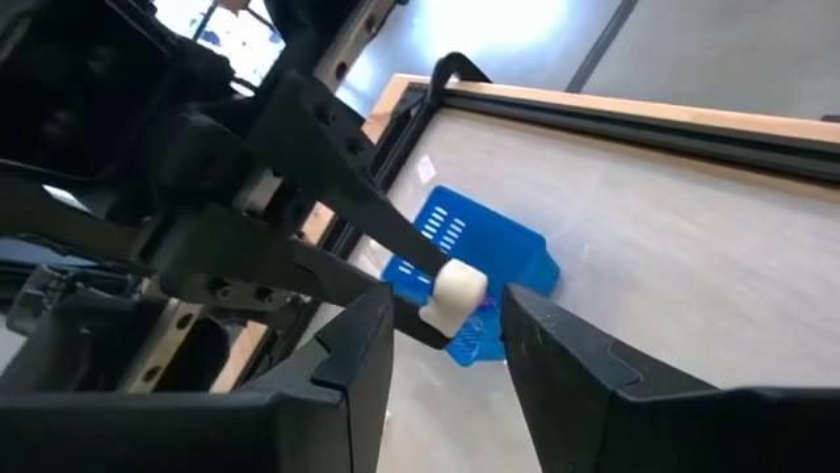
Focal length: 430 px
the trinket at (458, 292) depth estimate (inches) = 4
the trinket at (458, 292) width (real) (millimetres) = 13
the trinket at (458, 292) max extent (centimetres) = 2
